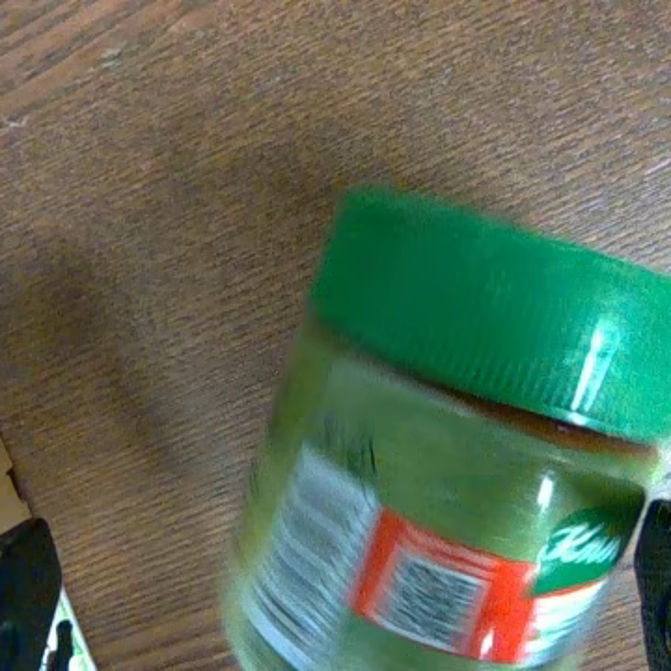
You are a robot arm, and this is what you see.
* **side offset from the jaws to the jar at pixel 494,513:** 2.4 centimeters right
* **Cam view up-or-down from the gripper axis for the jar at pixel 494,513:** up
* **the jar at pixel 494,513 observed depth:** 8.7 centimeters
